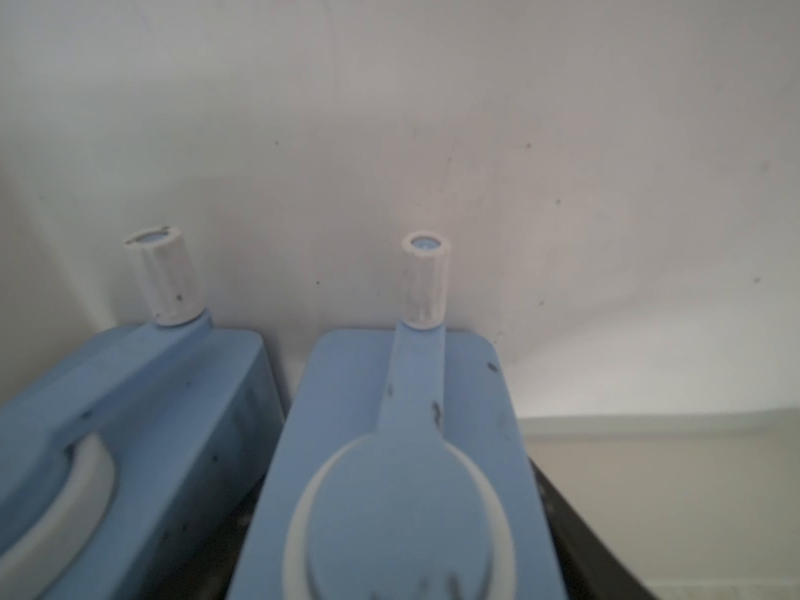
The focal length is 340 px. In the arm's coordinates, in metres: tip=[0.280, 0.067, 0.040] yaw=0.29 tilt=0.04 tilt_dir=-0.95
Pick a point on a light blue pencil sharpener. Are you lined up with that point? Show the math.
Light blue pencil sharpener: pixel (84, 484)
Going straight down, the gripper lands at: (403, 399)
Gap right in the picture ≈ -0.051 m
Gap up in the picture ≈ 0.038 m, after correcting for the viewing angle (in raw pixels, the point is below the landing spot)
Picture right, in the arm's axes = (cos(yaw), sin(yaw)) = (cos(0.29), sin(0.29)) = (0.958, 0.286)
Picture up, in the arm's axes = (-sin(yaw), cos(yaw)) = (-0.286, 0.958)
Move = gap right × picture right + gap up × picture up = -0.051 × (0.958, 0.286) + 0.038 × (-0.286, 0.958) = (-0.060, 0.022) m
New position = tip + move = (0.280, 0.067) + (-0.060, 0.022) = (0.220, 0.089) m
Distance to move = √((-0.060)² + 0.022²) = 0.064 m
Lined up (within 0.02 m)? 0.064 ≥ 0.02, so no
